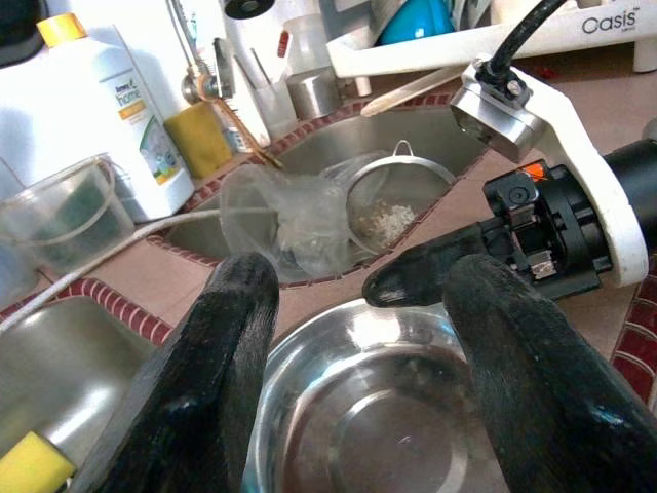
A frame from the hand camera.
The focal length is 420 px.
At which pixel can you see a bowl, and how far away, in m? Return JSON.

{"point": [381, 411], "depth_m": 0.202}

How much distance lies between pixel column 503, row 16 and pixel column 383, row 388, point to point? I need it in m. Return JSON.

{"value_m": 0.483}

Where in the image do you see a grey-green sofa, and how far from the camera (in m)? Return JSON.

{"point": null, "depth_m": null}

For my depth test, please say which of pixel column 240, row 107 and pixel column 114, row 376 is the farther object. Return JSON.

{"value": "pixel column 240, row 107"}

